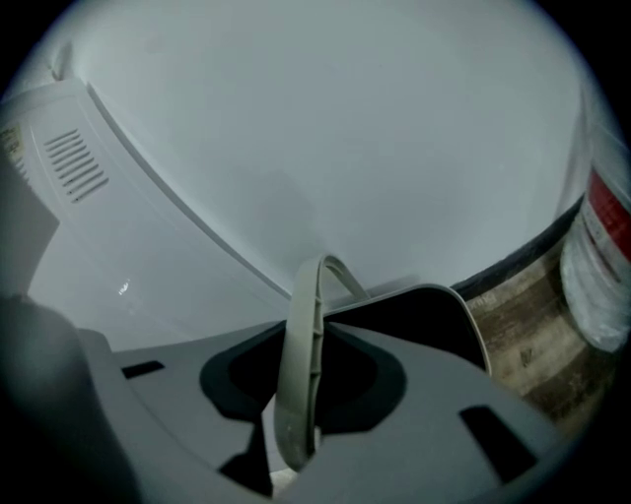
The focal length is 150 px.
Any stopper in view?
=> no
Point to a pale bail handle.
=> column 301, row 365
